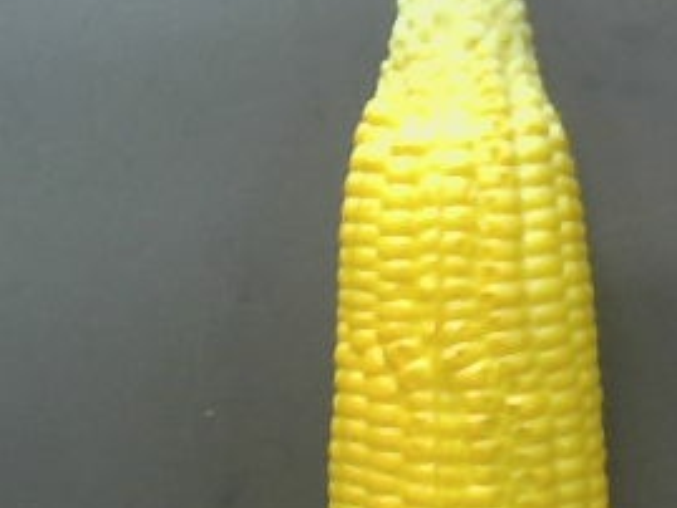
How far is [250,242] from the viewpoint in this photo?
0.230m

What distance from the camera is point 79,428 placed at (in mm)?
239

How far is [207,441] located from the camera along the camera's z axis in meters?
0.236

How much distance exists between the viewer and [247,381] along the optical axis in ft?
0.767

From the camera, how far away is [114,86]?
0.230m

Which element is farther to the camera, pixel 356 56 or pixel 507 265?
pixel 356 56

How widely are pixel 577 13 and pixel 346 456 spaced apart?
0.303ft

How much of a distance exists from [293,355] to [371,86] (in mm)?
55

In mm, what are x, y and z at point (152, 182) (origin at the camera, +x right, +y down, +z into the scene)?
(-37, -14, 231)

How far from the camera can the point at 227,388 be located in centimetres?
23.4

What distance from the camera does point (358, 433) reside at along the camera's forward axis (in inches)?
7.67

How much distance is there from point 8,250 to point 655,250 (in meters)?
0.128

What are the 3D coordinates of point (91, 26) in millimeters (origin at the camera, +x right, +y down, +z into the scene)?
(-48, -44, 229)

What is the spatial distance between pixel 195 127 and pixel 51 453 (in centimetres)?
7.4

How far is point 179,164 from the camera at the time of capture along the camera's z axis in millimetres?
230

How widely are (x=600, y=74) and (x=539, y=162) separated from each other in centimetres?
3.8

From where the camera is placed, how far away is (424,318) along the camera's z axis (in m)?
0.187

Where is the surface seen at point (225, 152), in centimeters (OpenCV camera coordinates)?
(-2.2, -2.0, 22.9)

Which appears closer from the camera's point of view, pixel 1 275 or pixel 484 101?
pixel 484 101

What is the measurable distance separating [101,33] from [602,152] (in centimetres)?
9.9

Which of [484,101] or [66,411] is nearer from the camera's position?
[484,101]
